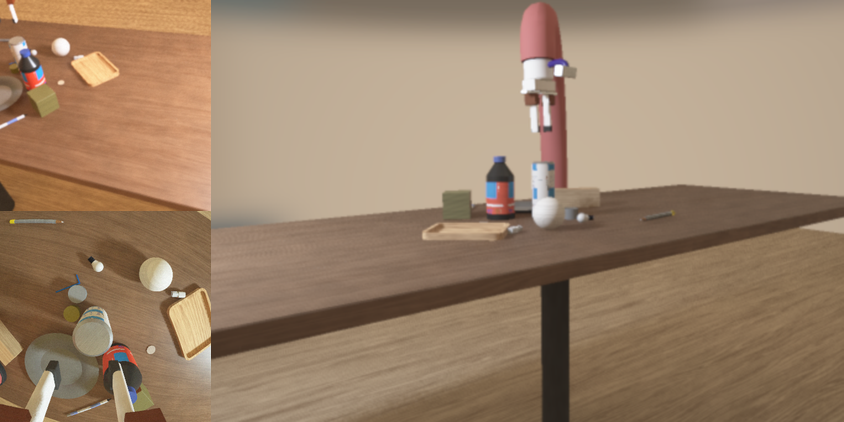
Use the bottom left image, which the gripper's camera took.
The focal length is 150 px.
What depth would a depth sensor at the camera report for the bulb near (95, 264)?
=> 282mm.
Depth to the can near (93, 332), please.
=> 188mm.
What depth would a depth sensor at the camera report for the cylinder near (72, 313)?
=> 296mm.
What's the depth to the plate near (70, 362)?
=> 335mm.
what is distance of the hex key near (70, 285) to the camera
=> 305mm.
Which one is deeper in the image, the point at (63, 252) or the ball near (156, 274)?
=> The point at (63, 252).
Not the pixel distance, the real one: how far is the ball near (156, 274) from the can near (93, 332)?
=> 150mm.
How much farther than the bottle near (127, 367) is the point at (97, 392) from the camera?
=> 128mm.
